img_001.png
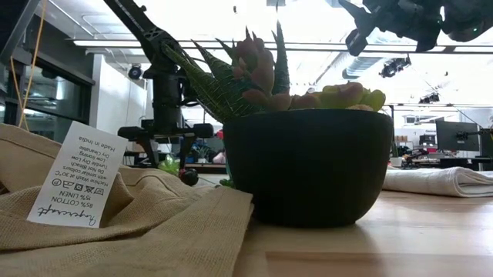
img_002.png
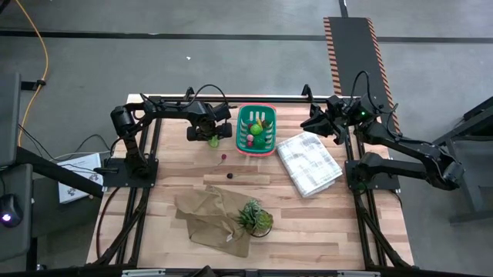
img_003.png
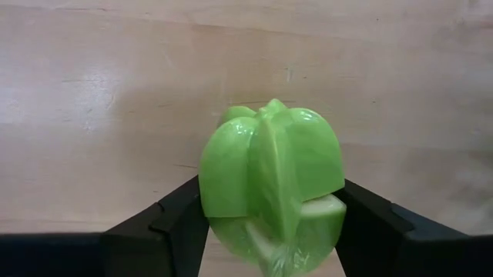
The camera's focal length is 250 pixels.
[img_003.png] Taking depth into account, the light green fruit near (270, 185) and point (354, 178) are 6.3cm apart.
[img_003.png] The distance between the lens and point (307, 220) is 8.2cm.
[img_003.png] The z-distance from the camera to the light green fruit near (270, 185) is 7.7cm.
